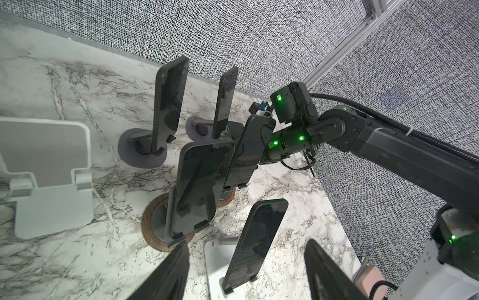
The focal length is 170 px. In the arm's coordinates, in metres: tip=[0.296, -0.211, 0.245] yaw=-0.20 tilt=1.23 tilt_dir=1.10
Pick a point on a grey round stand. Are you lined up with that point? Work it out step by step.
Grey round stand: pixel (140, 160)
Spot straight below the gripper: (145, 280)
Offset right in the image ≈ -0.067 m
Offset up in the image ≈ 0.168 m
Image right, in the arm's axes = (cos(yaw), sin(yaw)) = (cos(-0.20), sin(-0.20)) = (0.980, -0.199)
Image up, in the arm's axes = (-sin(yaw), cos(yaw)) = (0.199, 0.980)
Move = offset right × image right + offset up × image up = -0.067 × (0.980, -0.199) + 0.168 × (0.199, 0.980) = (-0.032, 0.178) m
Target = tip + move = (0.296, -0.211) + (-0.032, 0.178) = (0.264, -0.033) m
Length of the move = √((-0.032)² + 0.178²) = 0.181 m
Lined up (within 0.02 m)? 0.181 ≥ 0.02, so no
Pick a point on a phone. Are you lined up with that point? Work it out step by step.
Phone: pixel (260, 125)
Spot straight below the gripper: (145, 280)
Offset right in the image ≈ 0.075 m
Offset up in the image ≈ 0.195 m
Image right, in the arm's axes = (cos(yaw), sin(yaw)) = (cos(-0.20), sin(-0.20)) = (0.980, -0.199)
Image up, in the arm's axes = (-sin(yaw), cos(yaw)) = (0.199, 0.980)
Move = offset right × image right + offset up × image up = 0.075 × (0.980, -0.199) + 0.195 × (0.199, 0.980) = (0.112, 0.176) m
Target = tip + move = (0.296, -0.211) + (0.112, 0.176) = (0.408, -0.035) m
Length of the move = √(0.112² + 0.176²) = 0.209 m
Lined up (within 0.02 m)? 0.209 ≥ 0.02, so no
